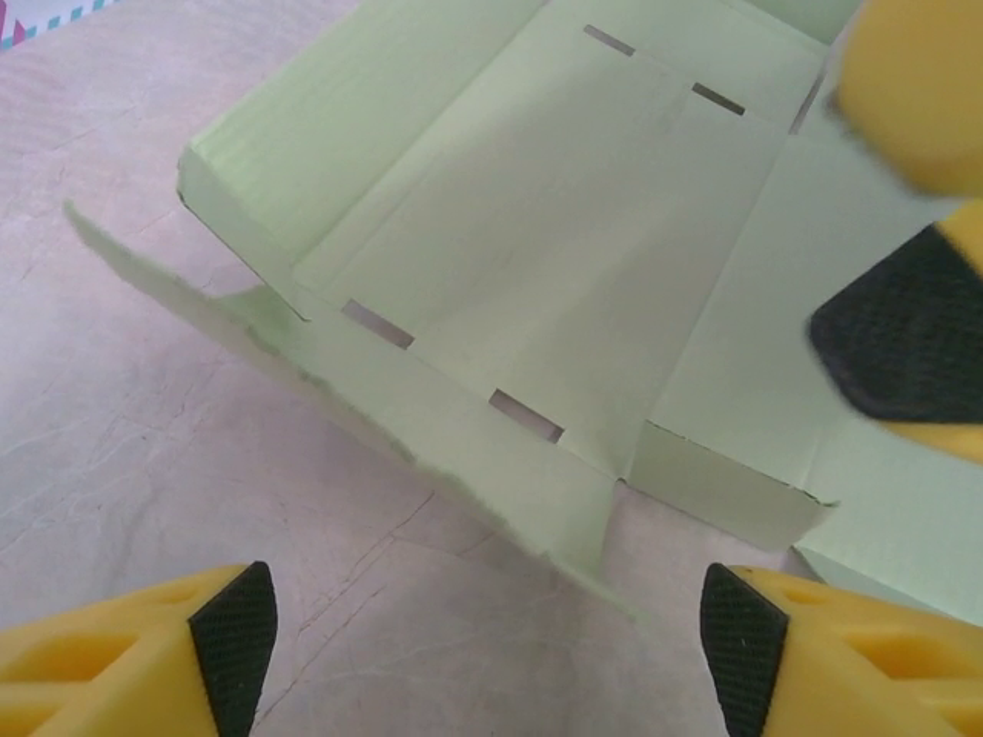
How far do I shift left or right to line up with the paper box at column 507, row 229 in inches?
0.3 inches to the right
In the gripper frame, where vertically is the paper box at column 507, row 229 compared with the gripper's line of pointing in inches?
1.2 inches up
Would a 11 inches advance of the TCP along its approach vector fall short of the paper box at column 507, row 229? True or false?
False
